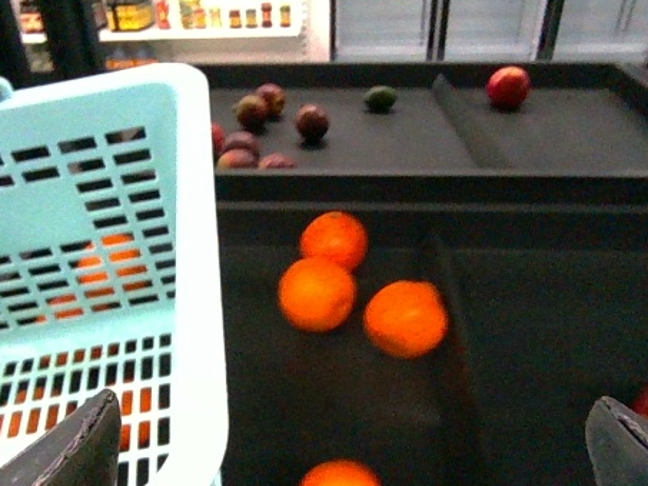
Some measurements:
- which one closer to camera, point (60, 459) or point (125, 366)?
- Point (60, 459)
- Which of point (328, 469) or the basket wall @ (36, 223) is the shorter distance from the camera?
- The basket wall @ (36, 223)
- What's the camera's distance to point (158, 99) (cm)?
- Approximately 35.0 cm
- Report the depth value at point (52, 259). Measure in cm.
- Approximately 39.9 cm
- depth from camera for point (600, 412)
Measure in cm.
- Approximately 9.8 cm
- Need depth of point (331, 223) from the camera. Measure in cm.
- Approximately 70.9 cm
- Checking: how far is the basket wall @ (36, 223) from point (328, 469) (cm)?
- Approximately 30.8 cm
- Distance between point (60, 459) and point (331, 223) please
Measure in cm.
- Approximately 63.7 cm
